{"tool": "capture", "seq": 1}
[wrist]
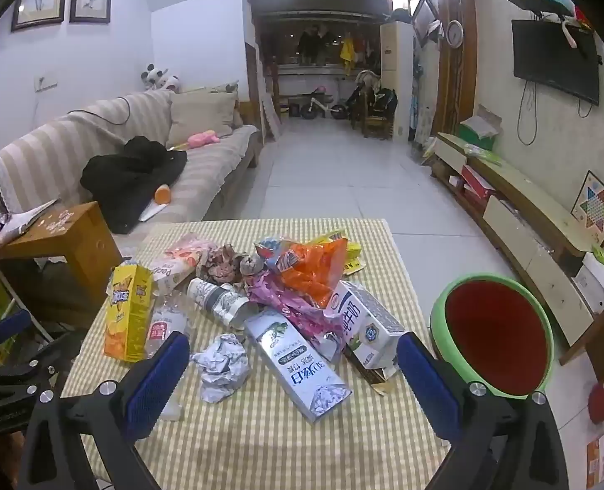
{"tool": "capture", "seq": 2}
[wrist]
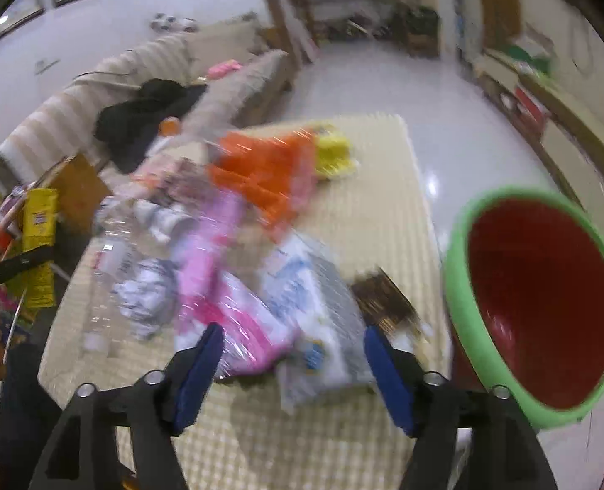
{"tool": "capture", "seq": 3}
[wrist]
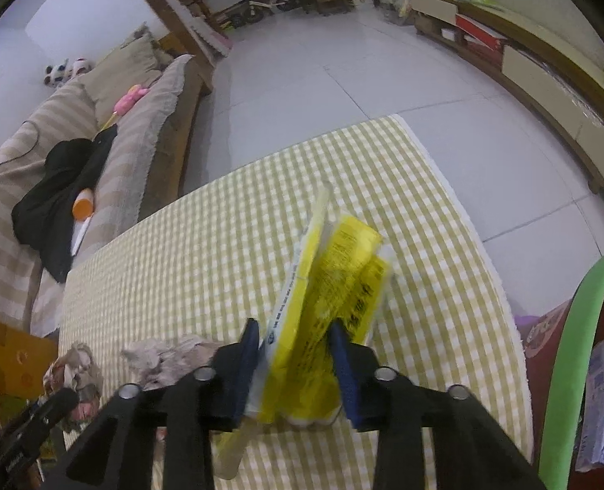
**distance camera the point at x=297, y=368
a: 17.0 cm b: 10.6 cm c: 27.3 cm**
b

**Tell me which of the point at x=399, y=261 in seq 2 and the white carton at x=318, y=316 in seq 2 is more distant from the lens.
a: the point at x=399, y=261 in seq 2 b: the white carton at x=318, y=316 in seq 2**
a

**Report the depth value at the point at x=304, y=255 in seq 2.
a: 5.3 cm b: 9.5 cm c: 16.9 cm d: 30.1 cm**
c

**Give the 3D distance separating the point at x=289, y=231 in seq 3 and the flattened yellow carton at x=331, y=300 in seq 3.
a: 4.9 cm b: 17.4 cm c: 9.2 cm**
c

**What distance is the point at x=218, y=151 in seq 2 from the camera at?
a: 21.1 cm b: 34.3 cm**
a

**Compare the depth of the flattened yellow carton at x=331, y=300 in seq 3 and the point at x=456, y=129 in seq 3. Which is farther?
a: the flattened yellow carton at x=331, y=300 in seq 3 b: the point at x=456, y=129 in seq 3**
b

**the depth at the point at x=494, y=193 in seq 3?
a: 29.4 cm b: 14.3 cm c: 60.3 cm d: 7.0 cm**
c

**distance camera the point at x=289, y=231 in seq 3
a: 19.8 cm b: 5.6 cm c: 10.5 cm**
a

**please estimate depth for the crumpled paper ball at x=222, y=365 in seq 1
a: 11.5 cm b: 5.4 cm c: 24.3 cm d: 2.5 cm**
c

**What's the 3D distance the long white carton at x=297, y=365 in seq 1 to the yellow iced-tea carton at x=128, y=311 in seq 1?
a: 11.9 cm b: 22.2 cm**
b

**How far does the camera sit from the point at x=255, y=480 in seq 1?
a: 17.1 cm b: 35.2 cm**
a

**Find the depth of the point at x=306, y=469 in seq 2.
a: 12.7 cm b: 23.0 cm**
a

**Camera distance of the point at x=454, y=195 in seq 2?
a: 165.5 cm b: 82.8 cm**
b

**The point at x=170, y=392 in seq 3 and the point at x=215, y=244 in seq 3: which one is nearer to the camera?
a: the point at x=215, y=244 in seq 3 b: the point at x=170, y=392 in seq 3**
b

